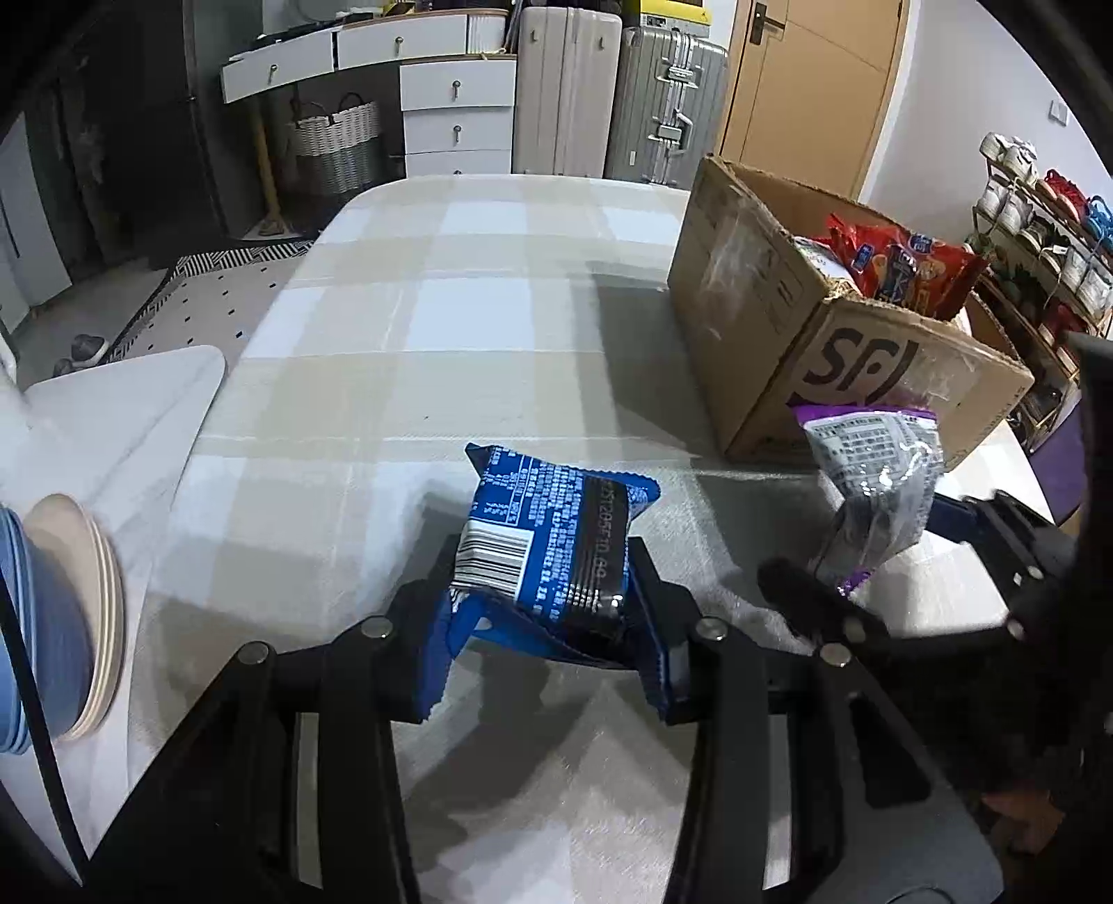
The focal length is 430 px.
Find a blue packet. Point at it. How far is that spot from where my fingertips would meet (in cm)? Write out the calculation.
Where the fingertips would meet: pixel (546, 547), depth ≈ 13.1 cm
Blue packet: pixel (542, 541), depth ≈ 10.4 cm
Forward = object depth - fingertip depth = 10.4 - 13.1 = -2.7 cm
Right of the fingertips ≈ -0.1 cm
Down from the fingertips ≈ -0.9 cm
Straight-line distance = sqrt(forward^2 + right^2 + down^2) = sqrt((-2.7)^2 + (-0.1)^2 + (-0.9)^2) = 2.8 cm
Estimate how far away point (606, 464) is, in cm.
20.0
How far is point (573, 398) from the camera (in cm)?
22.7
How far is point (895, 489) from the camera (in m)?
0.123
